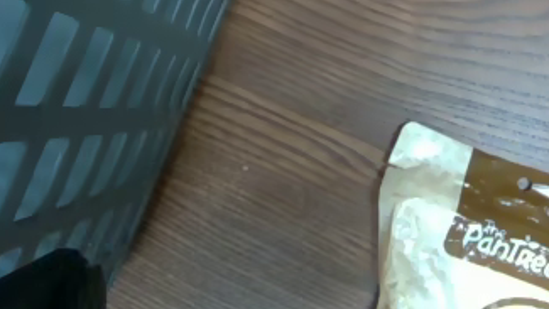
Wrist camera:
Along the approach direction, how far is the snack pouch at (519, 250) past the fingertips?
0.160 metres
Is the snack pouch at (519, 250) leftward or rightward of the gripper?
right
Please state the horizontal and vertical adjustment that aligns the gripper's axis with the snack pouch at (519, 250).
right 0.088 metres / down 0.139 metres
